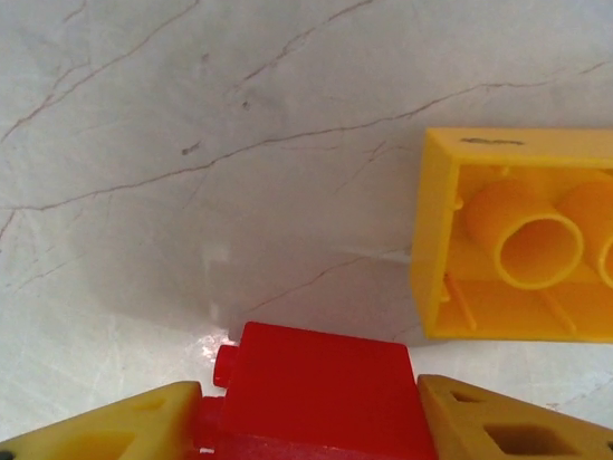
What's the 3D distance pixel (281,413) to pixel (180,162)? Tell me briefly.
They're about 5.2 centimetres apart.
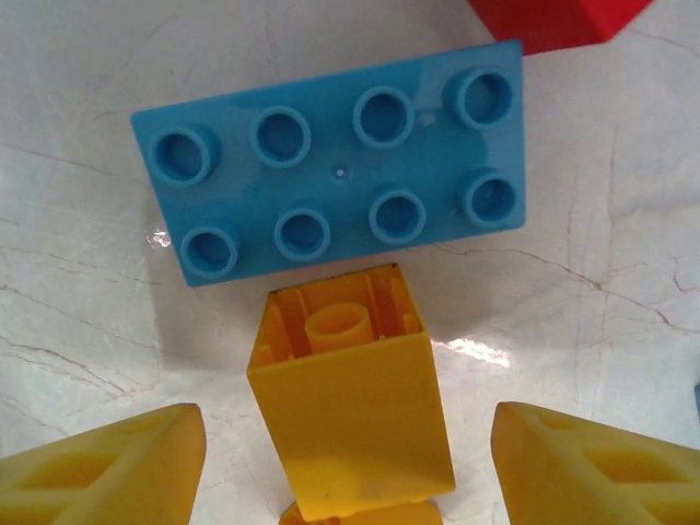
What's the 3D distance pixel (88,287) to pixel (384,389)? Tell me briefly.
They're about 7.3 centimetres apart.
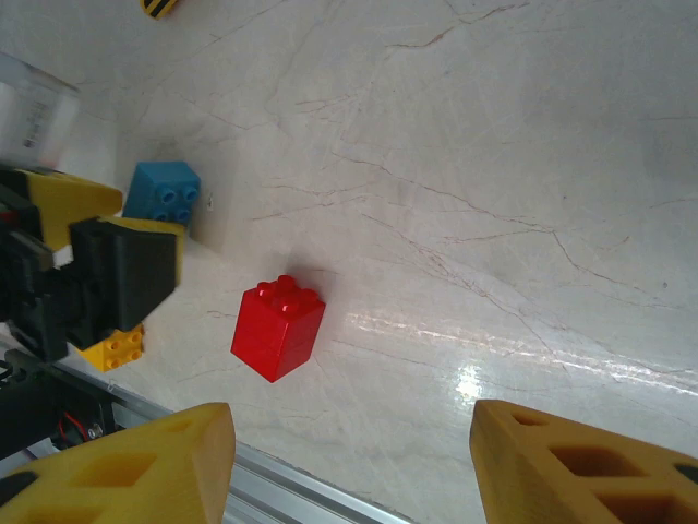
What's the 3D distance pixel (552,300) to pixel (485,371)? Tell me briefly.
They're about 4.4 centimetres apart.
